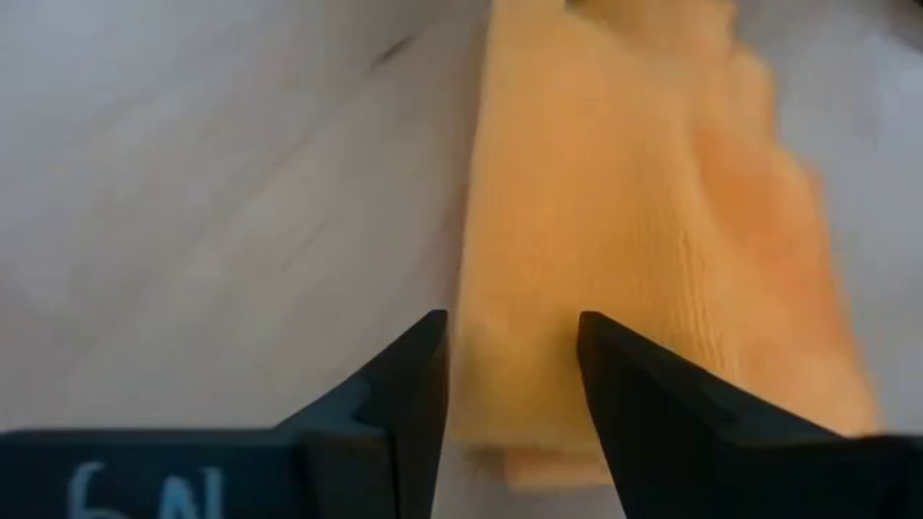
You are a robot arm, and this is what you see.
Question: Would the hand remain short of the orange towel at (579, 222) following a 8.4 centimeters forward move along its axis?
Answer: no

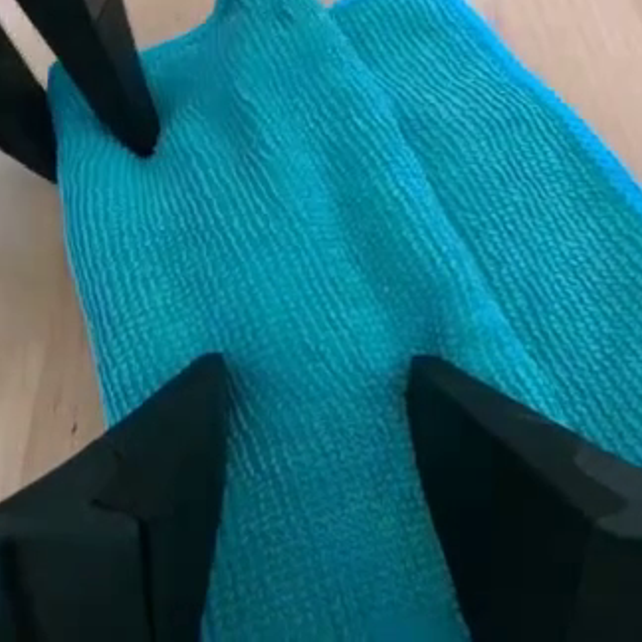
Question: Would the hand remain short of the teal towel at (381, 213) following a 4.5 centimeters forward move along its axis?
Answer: no

